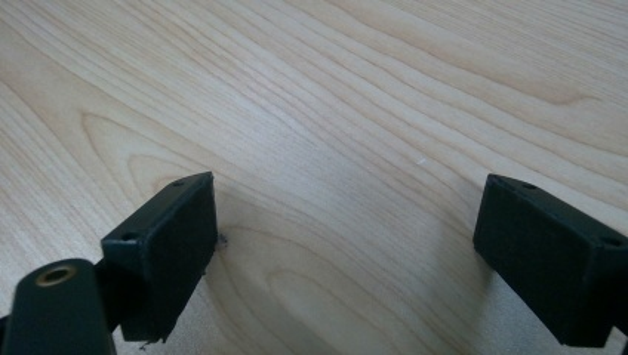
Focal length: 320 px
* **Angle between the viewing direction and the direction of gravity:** 27 deg
